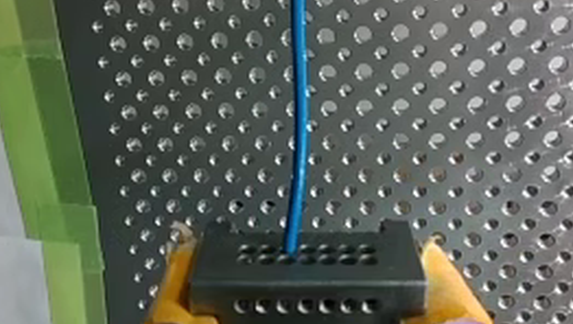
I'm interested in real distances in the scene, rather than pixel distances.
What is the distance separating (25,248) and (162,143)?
4.98 inches

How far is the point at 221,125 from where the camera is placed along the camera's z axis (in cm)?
38.5

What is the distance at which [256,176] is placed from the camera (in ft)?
1.286

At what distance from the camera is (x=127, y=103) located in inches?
15.42

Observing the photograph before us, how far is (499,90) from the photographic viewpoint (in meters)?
0.353

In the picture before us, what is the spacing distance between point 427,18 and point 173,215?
0.191 m

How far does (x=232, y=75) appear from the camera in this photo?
37.5 cm

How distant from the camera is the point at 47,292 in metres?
0.447

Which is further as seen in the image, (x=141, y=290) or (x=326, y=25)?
(x=141, y=290)

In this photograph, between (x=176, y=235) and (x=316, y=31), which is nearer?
(x=316, y=31)

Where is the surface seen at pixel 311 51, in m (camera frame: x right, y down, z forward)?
(0.014, -0.061, 0.363)

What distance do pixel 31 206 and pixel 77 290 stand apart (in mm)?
63

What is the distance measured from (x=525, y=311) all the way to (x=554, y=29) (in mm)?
168

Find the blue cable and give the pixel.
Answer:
(300, 84)

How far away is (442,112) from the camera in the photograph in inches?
14.21

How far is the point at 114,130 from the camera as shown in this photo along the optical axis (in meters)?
0.400

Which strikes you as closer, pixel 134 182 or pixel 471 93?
pixel 471 93

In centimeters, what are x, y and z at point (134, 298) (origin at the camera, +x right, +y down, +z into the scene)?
(-10.1, 9.1, 43.5)
